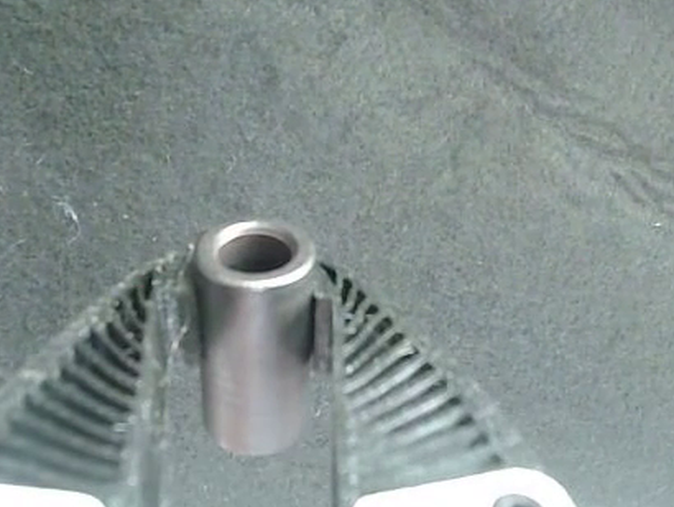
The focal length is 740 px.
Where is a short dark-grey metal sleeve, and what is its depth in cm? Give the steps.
Location: (255, 353)
Edge pixels: (262, 223), (262, 455)
Span in the image = 455 - 223 = 232 px
True span ≈ 4.1 cm
Distance from the camera = focal length · true span / span in the image = 740 · 4.1 / 232 = 13.1 cm
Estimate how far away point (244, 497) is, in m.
0.199
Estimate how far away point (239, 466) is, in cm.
19.9
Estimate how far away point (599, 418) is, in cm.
25.0
